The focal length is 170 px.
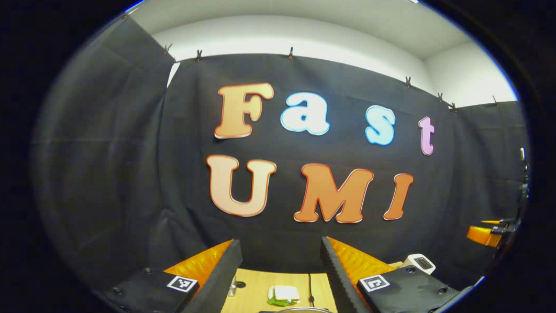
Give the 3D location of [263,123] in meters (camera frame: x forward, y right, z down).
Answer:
(0.588, -0.052, -0.135)

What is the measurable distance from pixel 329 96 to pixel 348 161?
0.959 feet

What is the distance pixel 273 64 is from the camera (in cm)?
58.9

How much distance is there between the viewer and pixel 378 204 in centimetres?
60.3

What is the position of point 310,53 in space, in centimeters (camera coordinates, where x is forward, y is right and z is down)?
(58.5, 13.5, -50.9)

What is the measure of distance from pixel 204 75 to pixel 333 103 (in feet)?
1.757

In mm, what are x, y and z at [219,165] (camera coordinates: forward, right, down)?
(591, -216, 35)

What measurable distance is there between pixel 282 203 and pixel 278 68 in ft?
1.973

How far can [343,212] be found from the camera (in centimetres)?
59.2

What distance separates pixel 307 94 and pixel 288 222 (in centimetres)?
56.2

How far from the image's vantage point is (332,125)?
0.591m

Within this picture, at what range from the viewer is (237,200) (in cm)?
60.0

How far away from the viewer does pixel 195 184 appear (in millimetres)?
615

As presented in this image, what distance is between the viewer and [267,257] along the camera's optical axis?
2.000 feet

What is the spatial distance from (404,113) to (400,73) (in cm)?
30.6

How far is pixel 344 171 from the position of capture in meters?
0.594

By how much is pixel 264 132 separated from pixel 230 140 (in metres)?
0.125

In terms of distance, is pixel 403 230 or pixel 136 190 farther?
pixel 403 230

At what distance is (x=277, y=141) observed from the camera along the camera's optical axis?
59.1 cm
